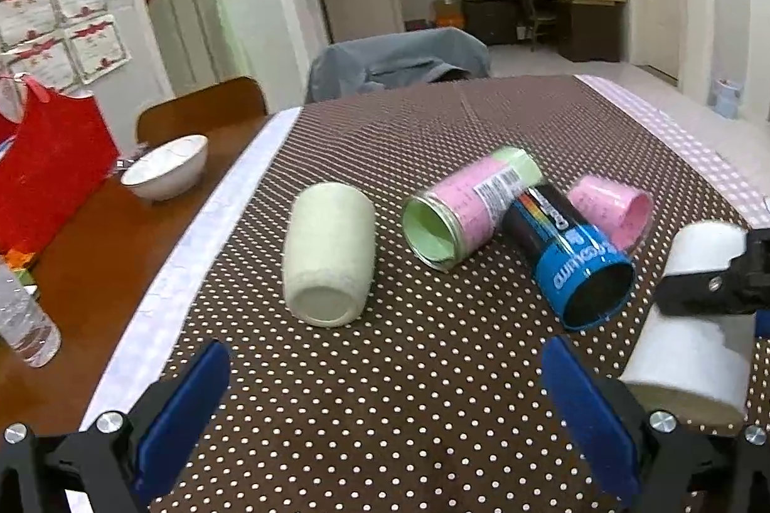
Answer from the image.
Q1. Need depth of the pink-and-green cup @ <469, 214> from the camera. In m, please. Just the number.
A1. 0.298

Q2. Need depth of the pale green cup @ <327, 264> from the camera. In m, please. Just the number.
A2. 0.272

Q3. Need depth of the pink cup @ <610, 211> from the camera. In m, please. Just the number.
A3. 0.273

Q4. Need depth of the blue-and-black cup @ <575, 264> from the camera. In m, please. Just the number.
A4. 0.231

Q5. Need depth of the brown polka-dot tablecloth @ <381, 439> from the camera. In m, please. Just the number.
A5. 0.216

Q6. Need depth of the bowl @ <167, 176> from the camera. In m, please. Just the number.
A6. 0.535

